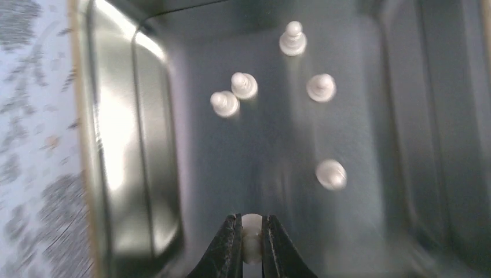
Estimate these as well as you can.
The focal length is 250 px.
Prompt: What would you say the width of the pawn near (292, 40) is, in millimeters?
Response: 15

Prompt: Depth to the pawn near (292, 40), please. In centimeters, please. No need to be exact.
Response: 14

